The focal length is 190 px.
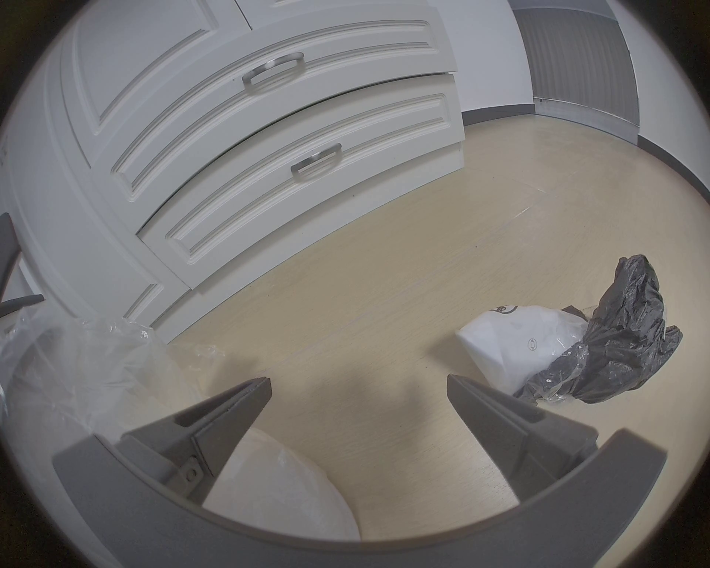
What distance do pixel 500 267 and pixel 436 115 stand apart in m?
0.389

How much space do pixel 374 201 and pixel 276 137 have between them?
25.7cm

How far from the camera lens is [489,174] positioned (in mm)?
396

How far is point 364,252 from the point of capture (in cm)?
35.6

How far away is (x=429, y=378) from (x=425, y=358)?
0.85 inches

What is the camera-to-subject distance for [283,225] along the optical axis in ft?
1.276

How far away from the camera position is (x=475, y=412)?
0.065 metres

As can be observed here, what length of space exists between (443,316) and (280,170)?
367 millimetres

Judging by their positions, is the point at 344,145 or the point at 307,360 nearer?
the point at 307,360

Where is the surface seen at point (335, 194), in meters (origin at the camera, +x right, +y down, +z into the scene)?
(-0.040, -0.193, 0.384)

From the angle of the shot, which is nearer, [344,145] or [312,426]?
[312,426]

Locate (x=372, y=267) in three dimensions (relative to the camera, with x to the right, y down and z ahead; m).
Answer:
(0.030, -0.028, 0.318)

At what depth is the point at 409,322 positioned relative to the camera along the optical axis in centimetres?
23.0

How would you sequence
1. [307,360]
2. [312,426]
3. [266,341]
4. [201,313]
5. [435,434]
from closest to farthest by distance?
[435,434]
[312,426]
[307,360]
[266,341]
[201,313]

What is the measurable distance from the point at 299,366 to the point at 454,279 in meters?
0.243

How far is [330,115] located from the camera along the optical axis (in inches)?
11.11

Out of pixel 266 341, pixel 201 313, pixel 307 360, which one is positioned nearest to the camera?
pixel 307 360

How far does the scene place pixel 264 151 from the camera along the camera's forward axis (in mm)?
282

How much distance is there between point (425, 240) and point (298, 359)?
0.914 feet

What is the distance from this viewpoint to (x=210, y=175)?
0.266 m

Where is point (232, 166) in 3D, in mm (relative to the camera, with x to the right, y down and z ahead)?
(-221, -214, 275)

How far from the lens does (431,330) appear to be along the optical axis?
0.212 meters

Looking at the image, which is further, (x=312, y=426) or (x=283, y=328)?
(x=283, y=328)
